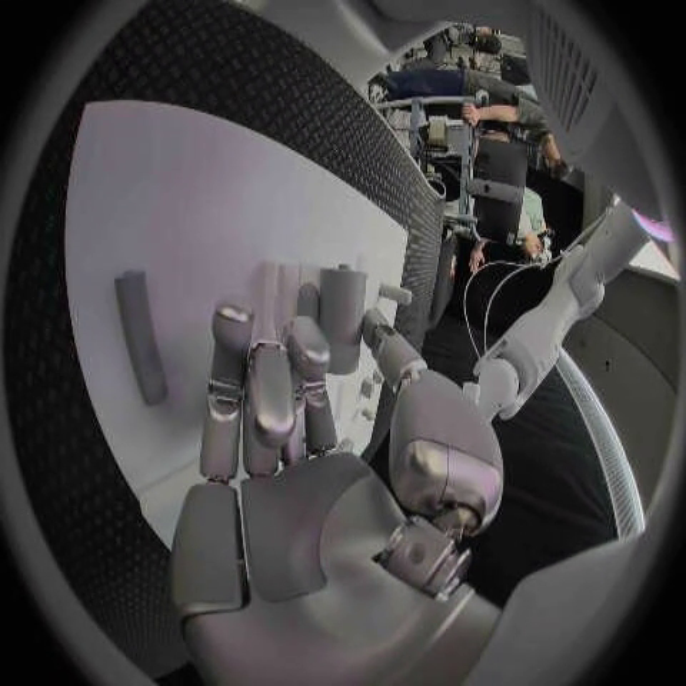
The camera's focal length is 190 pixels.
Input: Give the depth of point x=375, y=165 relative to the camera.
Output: It's roughly 18.7 cm from the lens.
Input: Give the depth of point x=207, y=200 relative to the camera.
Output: It's roughly 7.7 cm from the lens.
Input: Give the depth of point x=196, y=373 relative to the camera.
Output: It's roughly 9.6 cm from the lens.
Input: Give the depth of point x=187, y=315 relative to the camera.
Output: It's roughly 8.5 cm from the lens.
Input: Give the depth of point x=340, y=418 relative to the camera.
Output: It's roughly 26.2 cm from the lens.
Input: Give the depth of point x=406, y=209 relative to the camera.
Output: It's roughly 28.5 cm from the lens.
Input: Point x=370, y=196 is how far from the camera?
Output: Roughly 19.5 cm from the viewpoint.
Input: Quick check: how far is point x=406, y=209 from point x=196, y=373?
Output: approx 33.9 cm
